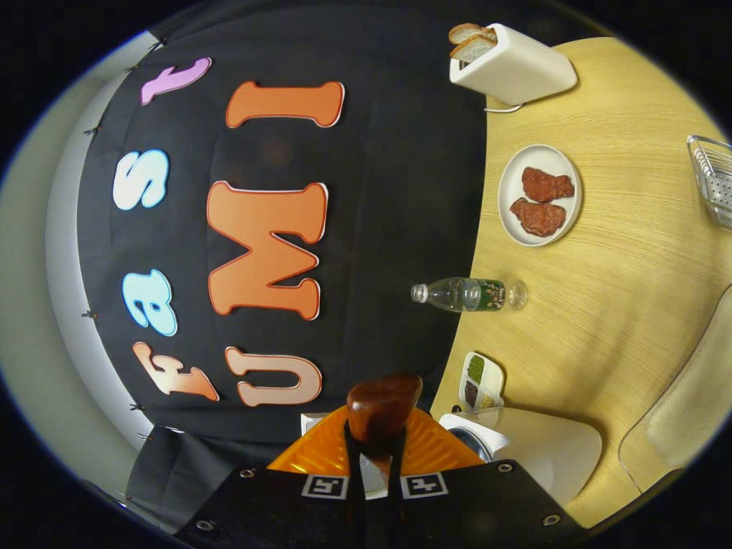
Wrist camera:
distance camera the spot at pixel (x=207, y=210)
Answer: In camera coordinates, the spot at pixel (x=207, y=210) has a depth of 542 millimeters.
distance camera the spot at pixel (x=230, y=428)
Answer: In camera coordinates, the spot at pixel (x=230, y=428) has a depth of 770 millimeters.
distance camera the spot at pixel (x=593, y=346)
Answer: In camera coordinates, the spot at pixel (x=593, y=346) has a depth of 254 millimeters.
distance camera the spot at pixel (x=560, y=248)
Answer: In camera coordinates, the spot at pixel (x=560, y=248) has a depth of 340 millimeters.
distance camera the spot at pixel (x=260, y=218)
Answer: In camera coordinates, the spot at pixel (x=260, y=218) has a depth of 569 millimeters.
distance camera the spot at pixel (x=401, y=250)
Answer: In camera coordinates, the spot at pixel (x=401, y=250) has a depth of 638 millimeters.
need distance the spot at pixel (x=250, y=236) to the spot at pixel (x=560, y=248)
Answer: The real-world distance between the spot at pixel (x=250, y=236) and the spot at pixel (x=560, y=248) is approximately 634 millimeters.
